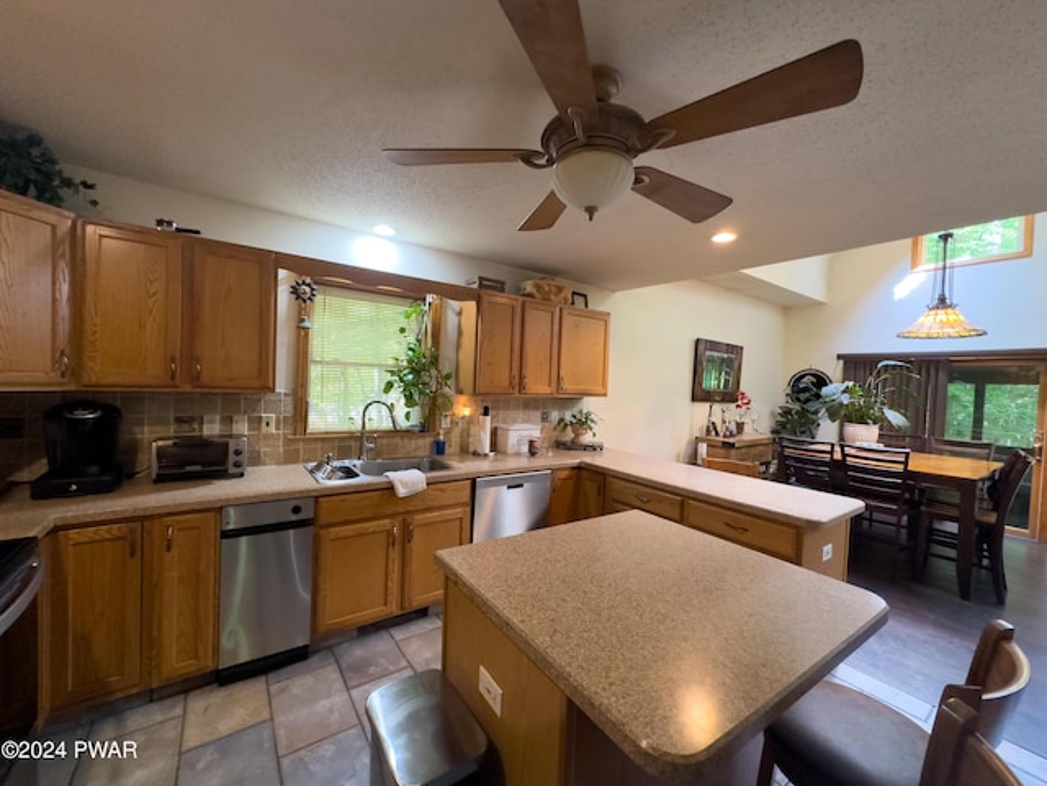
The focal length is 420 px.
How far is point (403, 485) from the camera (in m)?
2.361
